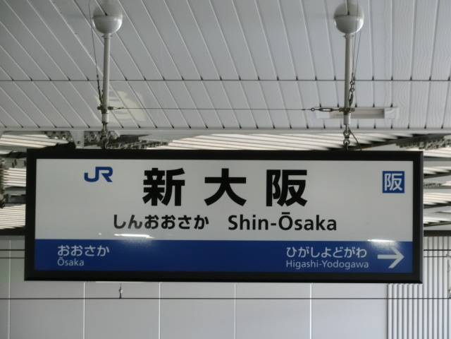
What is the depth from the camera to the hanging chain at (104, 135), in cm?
1310.0
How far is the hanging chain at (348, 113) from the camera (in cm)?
1310.0
